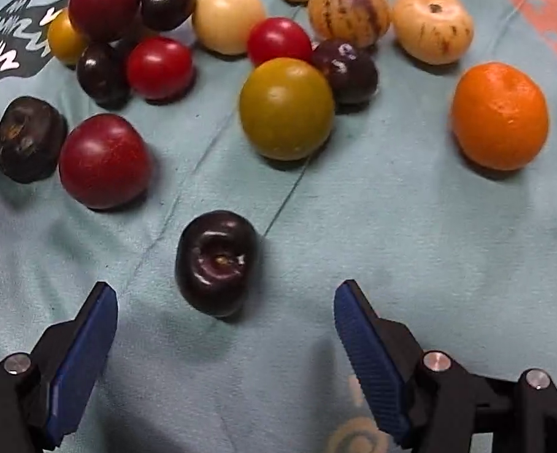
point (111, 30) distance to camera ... 6.1 inches
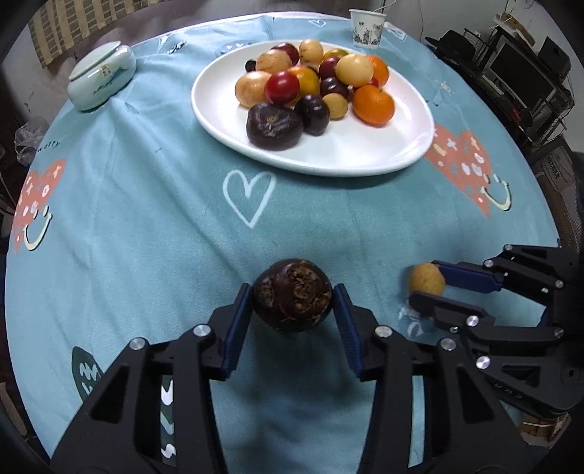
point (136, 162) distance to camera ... 6.8 inches
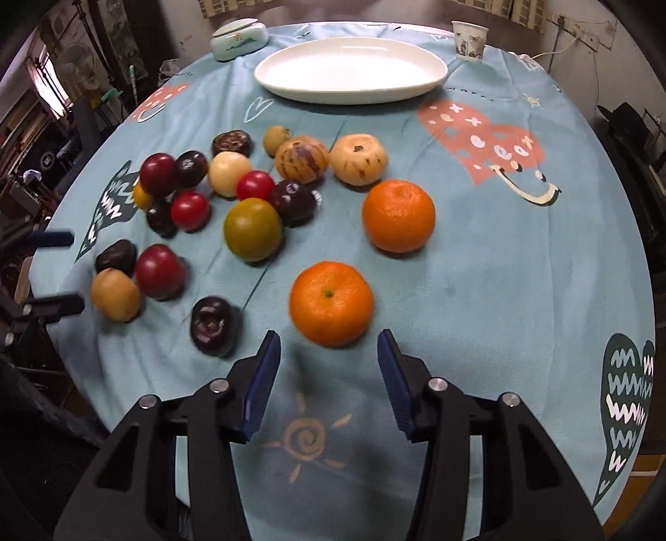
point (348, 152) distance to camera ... 6.7 inches
